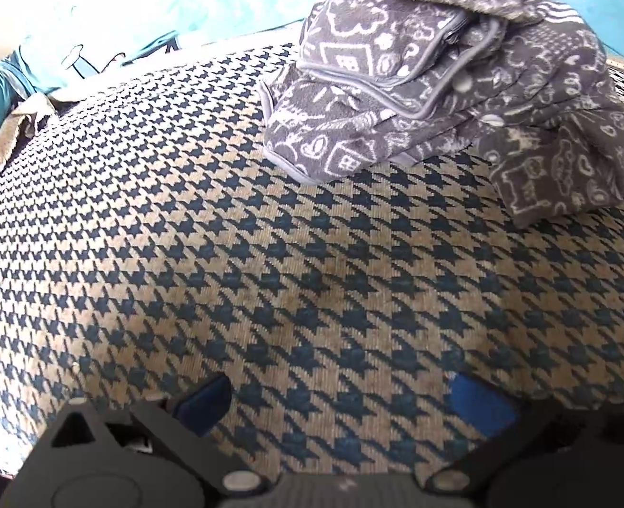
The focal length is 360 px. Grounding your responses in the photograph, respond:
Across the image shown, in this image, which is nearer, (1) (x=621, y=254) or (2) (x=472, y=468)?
(2) (x=472, y=468)

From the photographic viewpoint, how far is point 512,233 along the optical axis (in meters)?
0.187

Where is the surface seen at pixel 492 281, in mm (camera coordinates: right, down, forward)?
(95, 13, 170)

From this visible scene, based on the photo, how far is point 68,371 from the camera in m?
0.177

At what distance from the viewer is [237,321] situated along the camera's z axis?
17.8cm

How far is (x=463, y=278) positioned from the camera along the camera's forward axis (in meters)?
0.174

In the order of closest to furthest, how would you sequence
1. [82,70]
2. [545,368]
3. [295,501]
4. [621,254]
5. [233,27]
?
[295,501]
[545,368]
[621,254]
[233,27]
[82,70]

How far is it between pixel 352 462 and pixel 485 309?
0.323ft

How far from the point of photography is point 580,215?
0.617 feet

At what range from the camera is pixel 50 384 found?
174mm

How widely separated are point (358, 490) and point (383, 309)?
0.122 metres

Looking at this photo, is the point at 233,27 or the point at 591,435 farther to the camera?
the point at 233,27

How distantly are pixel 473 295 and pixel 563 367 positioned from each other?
0.061 metres

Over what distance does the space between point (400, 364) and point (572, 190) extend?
0.159m

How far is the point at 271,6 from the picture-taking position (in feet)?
1.274

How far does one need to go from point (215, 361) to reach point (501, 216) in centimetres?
18.3

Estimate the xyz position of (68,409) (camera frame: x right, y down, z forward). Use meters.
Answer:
(-0.067, 0.039, 0.073)

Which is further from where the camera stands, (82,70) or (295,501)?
(82,70)

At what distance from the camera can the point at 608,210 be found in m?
0.187

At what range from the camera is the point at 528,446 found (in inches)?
2.29

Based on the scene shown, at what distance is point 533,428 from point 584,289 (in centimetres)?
14.1

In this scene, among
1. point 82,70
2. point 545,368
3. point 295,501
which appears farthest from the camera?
point 82,70

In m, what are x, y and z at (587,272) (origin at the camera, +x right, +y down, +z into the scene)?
(0.161, 0.006, 0.163)
